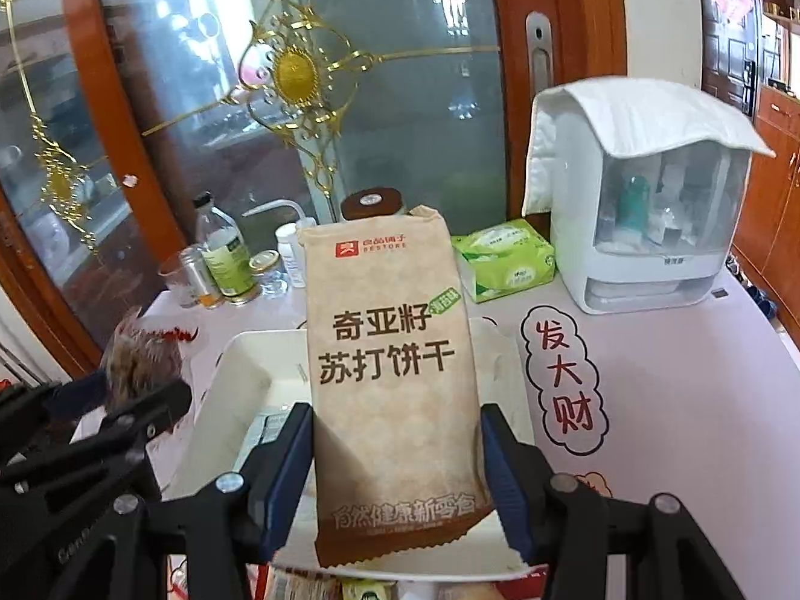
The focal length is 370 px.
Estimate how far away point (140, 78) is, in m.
0.41
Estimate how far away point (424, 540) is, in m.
0.10
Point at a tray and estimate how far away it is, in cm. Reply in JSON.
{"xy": [238, 376], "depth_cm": 40.1}
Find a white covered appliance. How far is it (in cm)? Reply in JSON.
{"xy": [648, 201], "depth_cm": 35.5}
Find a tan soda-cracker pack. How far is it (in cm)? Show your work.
Pixel: (395, 376)
Edges: (311, 393), (476, 375)
Size in pixels = √((476 - 311)² + (393 - 375)²) = 166 px
True size ≈ 5.4 cm
Distance = focal length × true size / size in pixels = 370 × 5.4 / 166 = 12.0 cm
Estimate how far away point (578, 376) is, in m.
0.39
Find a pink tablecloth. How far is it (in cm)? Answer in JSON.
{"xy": [697, 382], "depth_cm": 34.2}
